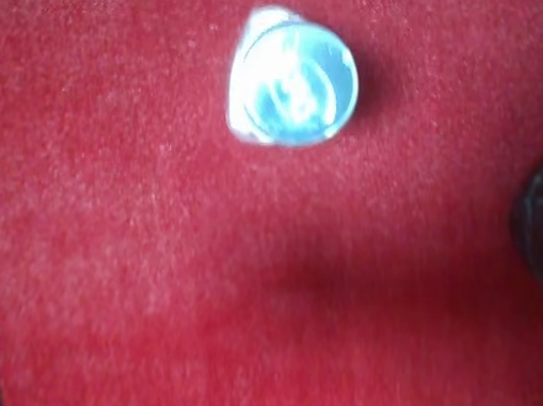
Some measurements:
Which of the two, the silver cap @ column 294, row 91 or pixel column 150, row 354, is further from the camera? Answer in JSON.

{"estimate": "pixel column 150, row 354"}

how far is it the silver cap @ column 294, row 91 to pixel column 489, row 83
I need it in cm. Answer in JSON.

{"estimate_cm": 12.0}

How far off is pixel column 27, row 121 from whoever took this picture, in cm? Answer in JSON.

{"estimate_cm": 27.0}

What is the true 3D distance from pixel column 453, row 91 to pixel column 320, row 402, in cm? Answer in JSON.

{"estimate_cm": 13.3}

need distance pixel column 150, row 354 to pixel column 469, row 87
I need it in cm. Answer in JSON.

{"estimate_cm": 15.9}

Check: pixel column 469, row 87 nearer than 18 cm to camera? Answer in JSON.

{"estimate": false}

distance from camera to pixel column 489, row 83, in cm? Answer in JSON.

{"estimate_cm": 28.1}

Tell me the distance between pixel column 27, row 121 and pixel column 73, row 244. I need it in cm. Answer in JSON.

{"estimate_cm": 4.8}

